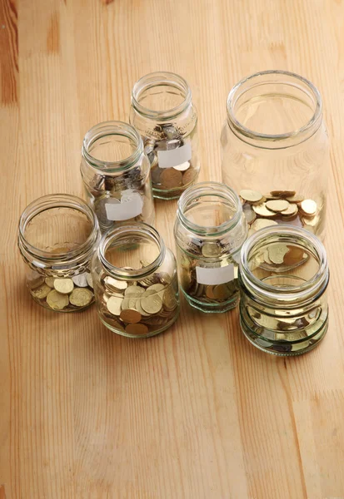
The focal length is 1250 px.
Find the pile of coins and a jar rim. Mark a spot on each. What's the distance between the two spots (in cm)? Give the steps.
Pile of coins: pixel (139, 303), depth ≈ 109.0 cm
Jar rim: pixel (276, 137), depth ≈ 107.8 cm
Offset in the image plane ≈ 18.7 cm
Depth offset = 109.0 − 107.8 = 1.2 cm
Distance = √(offset in the image plane² + depth offset²) = √(18.7² + 1.2²) = 18.7 cm
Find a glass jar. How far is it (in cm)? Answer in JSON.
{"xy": [277, 150], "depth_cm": 110.2}
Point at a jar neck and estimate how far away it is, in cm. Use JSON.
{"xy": [281, 91], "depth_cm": 117.1}
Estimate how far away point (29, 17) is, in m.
1.372
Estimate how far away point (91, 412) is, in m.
1.087
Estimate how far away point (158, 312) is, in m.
1.100
